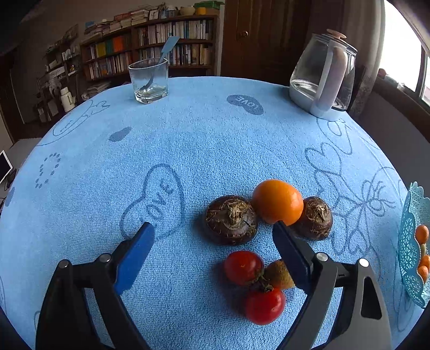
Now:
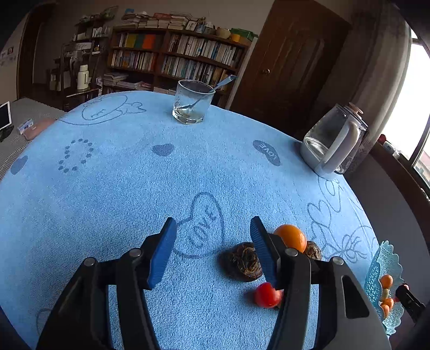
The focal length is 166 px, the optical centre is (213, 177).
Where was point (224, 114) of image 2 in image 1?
[192, 80]
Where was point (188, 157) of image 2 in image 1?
[144, 133]
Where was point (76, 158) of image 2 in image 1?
[48, 172]
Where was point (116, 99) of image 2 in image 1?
[83, 107]
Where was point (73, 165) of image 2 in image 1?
[45, 179]
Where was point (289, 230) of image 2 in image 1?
[273, 189]
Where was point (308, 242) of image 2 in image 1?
[308, 199]
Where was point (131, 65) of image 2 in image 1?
[110, 71]
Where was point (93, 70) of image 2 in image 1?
[75, 89]
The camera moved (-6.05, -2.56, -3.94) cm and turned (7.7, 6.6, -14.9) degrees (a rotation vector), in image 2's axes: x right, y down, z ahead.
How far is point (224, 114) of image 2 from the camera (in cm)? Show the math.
Match in image 1: (192, 80)
Lens distortion: too large to triangulate
Estimated depth ≈ 39.3 cm
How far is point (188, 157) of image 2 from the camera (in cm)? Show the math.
Match in image 1: (144, 133)
Lens distortion: too large to triangulate
Estimated depth ≈ 23.1 cm
